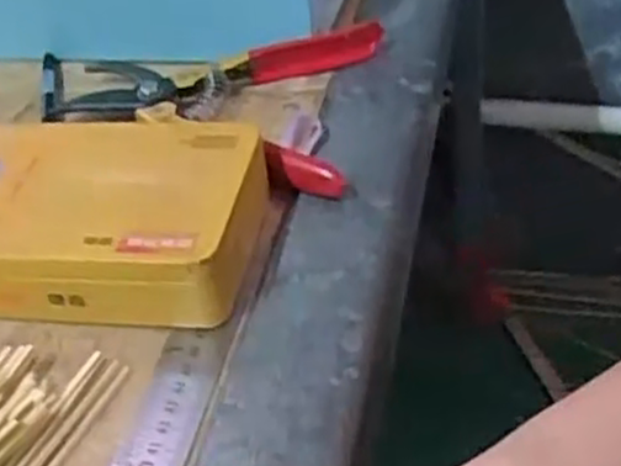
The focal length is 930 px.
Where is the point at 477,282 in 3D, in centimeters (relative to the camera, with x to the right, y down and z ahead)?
(22.6, 6.8, 128.1)

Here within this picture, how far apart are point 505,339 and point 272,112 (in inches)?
34.04

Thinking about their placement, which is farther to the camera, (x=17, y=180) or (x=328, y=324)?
(x=17, y=180)

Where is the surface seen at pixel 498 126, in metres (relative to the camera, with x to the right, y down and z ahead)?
(0.225, -0.128, 1.131)

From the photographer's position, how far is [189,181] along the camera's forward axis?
42.4cm

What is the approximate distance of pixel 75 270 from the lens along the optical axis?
1.265 feet

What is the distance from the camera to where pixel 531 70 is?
1112mm

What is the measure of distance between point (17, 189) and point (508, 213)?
2.898ft

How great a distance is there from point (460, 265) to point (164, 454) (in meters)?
0.949

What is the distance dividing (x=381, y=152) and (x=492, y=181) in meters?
0.726

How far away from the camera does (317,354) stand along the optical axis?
379mm

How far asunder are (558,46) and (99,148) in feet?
2.588

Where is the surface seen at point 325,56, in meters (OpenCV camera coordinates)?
(0.009, -0.103, 0.543)

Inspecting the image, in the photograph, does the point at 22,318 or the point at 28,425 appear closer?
the point at 28,425

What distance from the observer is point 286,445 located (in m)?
0.342

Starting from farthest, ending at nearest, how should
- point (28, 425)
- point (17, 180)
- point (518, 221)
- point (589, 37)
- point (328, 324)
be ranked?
point (518, 221), point (589, 37), point (17, 180), point (328, 324), point (28, 425)

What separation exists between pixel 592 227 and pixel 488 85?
27.5cm

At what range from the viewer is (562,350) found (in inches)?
52.38

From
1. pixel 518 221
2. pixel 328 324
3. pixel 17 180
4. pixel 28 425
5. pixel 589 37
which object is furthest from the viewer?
pixel 518 221

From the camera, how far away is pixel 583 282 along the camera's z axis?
1293 mm

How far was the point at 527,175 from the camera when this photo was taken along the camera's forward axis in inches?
46.91

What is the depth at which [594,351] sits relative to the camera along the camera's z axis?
1327mm

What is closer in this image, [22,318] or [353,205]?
[22,318]
